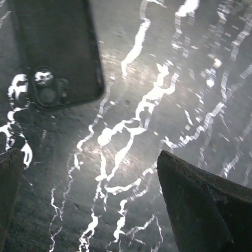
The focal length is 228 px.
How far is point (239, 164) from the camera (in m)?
0.275
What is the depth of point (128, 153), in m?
0.259
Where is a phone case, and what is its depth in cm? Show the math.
Position in the image: (59, 47)
Opposite edges: (21, 57), (96, 41)
Size in the image = √((96 - 21)² + (57 - 41)²) = 77 px
Actual size ≈ 7.7 cm
Depth = focal length · actual size / size in the image = 228 · 7.7 / 77 = 22.8 cm
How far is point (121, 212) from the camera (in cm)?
27.4
